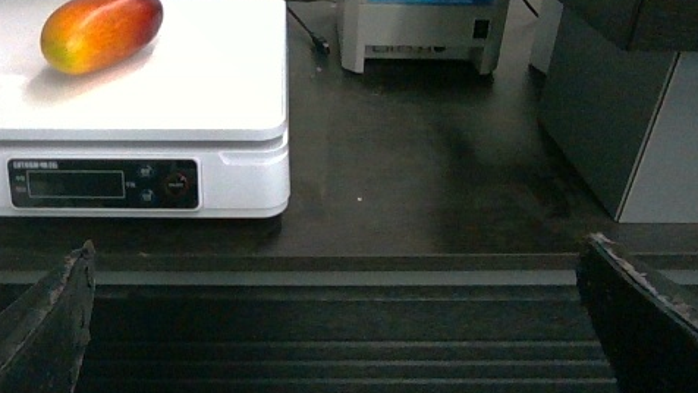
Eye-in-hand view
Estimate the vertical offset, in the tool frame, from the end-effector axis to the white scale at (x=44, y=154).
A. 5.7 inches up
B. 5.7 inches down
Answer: B. 5.7 inches down
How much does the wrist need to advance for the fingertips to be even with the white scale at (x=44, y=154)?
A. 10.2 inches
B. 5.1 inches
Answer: A. 10.2 inches
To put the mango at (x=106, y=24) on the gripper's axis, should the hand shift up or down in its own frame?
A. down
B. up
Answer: A. down
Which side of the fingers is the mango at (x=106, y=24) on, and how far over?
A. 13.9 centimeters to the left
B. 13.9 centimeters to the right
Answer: A. 13.9 centimeters to the left
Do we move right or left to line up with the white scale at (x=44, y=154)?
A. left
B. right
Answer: A. left
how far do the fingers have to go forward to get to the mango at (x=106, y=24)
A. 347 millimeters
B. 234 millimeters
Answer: A. 347 millimeters
